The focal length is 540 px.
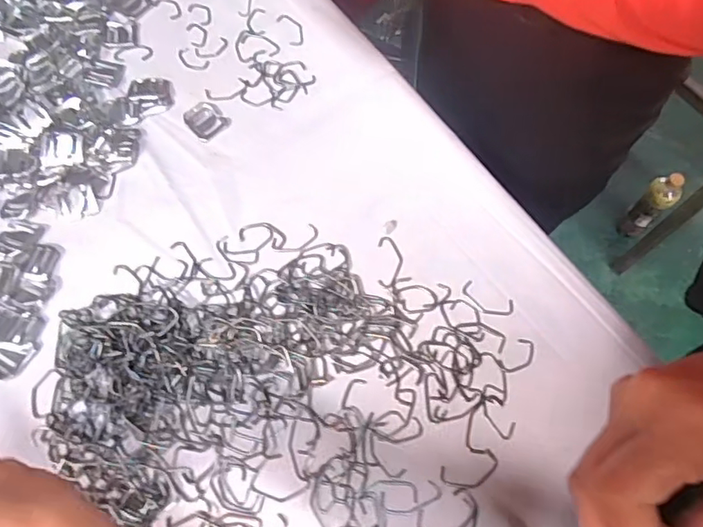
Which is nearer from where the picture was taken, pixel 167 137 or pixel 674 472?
pixel 674 472

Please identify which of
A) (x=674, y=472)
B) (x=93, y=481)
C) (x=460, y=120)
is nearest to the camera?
(x=674, y=472)

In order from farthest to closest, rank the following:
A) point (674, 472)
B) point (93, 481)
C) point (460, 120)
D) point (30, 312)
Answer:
point (460, 120)
point (30, 312)
point (93, 481)
point (674, 472)

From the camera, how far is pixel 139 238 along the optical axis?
17.55 inches

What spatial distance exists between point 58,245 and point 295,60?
0.883 ft

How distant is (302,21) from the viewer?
539 mm

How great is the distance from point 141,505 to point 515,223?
0.35 meters

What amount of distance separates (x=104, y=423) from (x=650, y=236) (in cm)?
114.4

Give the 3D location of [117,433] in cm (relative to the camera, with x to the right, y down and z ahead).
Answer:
(-16.5, 12.0, 38.3)

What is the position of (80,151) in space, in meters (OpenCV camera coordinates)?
(-0.235, -0.097, 0.472)

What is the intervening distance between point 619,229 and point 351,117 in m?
1.07

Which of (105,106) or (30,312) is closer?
(30,312)

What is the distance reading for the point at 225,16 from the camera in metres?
0.54

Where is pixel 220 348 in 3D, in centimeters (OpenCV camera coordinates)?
(-9.7, 6.3, 40.3)

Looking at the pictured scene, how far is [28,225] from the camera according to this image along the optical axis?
44.9cm

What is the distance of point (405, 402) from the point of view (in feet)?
1.30

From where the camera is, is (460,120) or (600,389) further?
(460,120)

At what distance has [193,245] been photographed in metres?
0.44

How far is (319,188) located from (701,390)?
334 mm

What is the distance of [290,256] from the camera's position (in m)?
0.44

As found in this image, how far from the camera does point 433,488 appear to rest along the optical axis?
0.37m

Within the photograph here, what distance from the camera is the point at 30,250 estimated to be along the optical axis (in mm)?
436

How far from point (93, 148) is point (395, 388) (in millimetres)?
327
